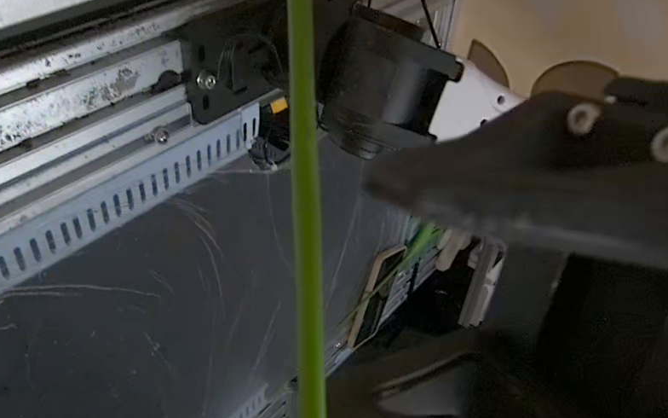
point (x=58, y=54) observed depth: 13.1 inches
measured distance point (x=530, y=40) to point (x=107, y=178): 20.0 inches
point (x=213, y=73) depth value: 16.5 inches
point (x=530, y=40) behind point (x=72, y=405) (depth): 9.5 inches
